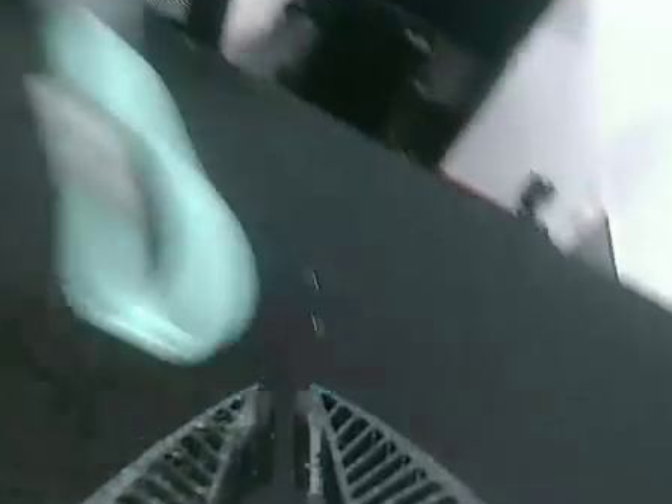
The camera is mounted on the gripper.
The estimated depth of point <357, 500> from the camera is 97 mm.
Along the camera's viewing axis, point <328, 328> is 335 mm out.
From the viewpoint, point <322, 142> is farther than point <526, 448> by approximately 105 mm.
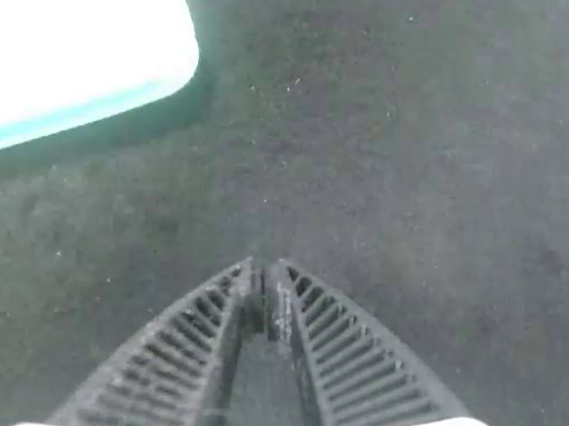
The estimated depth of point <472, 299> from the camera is 190 mm.
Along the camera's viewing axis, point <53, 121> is 201 mm out.
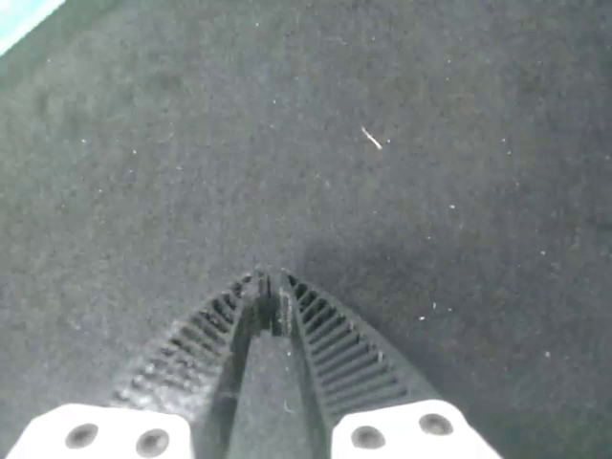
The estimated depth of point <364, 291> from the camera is 131 mm.
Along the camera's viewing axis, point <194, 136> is 150 mm out.
